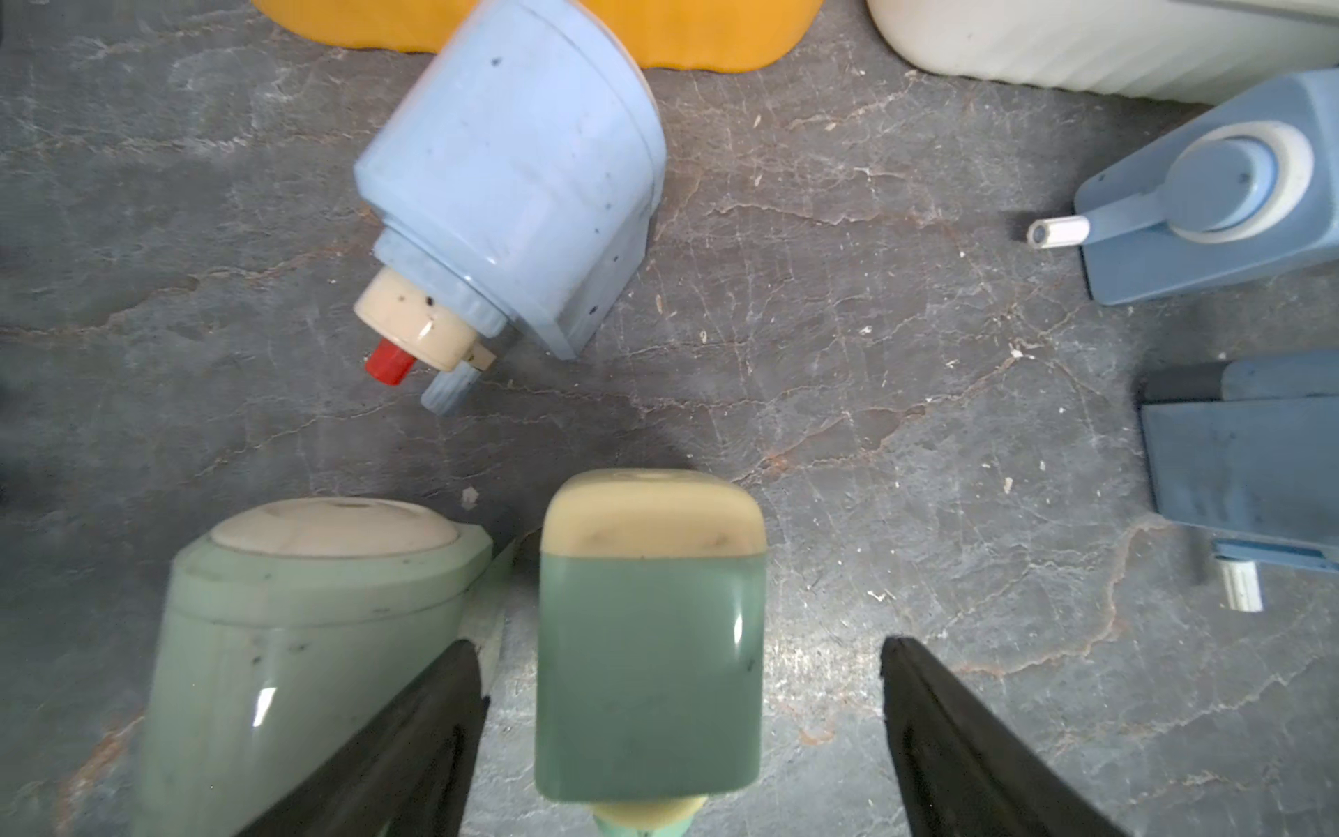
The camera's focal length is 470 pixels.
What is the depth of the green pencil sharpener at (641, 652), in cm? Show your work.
Actual size ≈ 5.1 cm
Endpoints: (537, 650), (763, 656)
Size in the image = √((763 − 537)² + (656 − 650)²) = 226 px
Distance from the camera = focal length × actual size / size in the image = 470 × 5.1 / 226 = 10.6 cm
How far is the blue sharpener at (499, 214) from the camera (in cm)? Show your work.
Actual size ≈ 9.1 cm
Endpoints: (378, 380), (623, 46)
Size in the image = √((623 − 378)² + (380 − 46)²) = 414 px
Distance from the camera = focal length × actual size / size in the image = 470 × 9.1 / 414 = 10.3 cm
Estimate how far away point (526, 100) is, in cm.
9.6
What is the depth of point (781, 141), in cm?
19.9
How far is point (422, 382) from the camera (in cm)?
17.4
